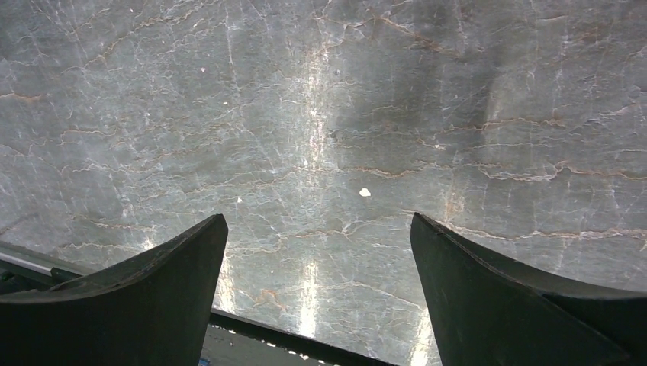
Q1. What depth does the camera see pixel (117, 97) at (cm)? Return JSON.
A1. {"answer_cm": 25.3}

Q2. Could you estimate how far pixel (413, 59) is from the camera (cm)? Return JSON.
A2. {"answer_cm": 18.0}

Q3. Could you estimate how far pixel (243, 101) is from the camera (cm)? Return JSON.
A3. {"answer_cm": 22.1}

